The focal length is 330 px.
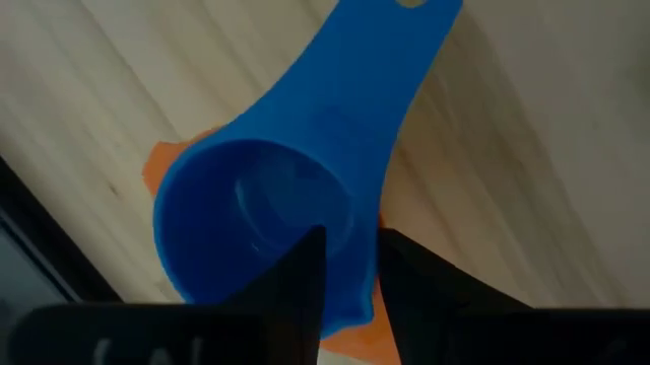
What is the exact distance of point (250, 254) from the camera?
0.445 feet

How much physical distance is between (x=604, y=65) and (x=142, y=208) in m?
0.231

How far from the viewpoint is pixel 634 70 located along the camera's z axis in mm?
115

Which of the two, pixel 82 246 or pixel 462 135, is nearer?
pixel 462 135

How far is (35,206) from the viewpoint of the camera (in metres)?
0.218

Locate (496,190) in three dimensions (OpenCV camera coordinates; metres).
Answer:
(0.072, 0.002, 0.140)

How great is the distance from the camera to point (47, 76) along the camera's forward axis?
0.595ft

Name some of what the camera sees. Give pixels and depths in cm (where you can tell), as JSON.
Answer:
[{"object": "orange cup", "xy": [152, 169]}, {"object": "handle", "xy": [395, 61]}, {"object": "blue measuring cup", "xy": [263, 203], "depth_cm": 13.9}]

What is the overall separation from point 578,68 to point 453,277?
0.103m

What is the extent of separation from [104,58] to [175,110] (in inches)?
1.82

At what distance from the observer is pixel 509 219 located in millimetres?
143

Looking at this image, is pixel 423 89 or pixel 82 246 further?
pixel 82 246

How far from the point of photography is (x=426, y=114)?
5.41 inches

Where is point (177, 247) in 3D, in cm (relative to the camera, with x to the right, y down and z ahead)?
(-5.5, 2.3, 12.0)

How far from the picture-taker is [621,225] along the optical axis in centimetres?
13.2

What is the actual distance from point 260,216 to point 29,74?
0.165 meters

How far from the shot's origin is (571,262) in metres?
0.142

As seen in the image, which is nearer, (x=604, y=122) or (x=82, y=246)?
(x=604, y=122)
